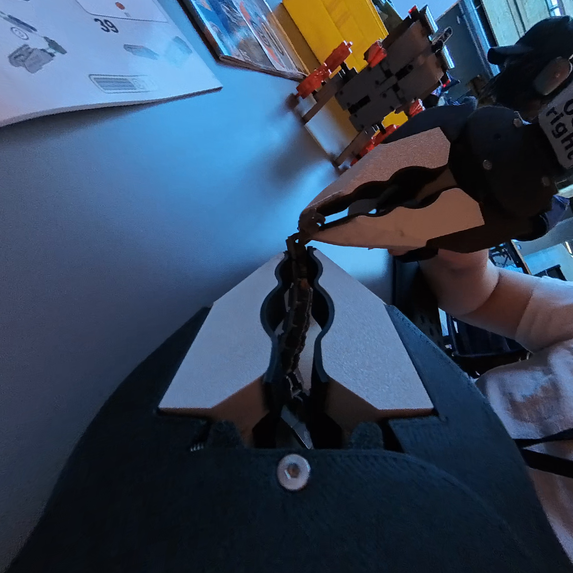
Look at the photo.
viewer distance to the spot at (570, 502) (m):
0.248
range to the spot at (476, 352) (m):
1.546
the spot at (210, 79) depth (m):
0.214
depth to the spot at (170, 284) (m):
0.133
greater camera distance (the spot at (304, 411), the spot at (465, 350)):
spot at (465, 350)
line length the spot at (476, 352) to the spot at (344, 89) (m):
1.696
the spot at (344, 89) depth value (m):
0.330
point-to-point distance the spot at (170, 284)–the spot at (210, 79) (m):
0.179
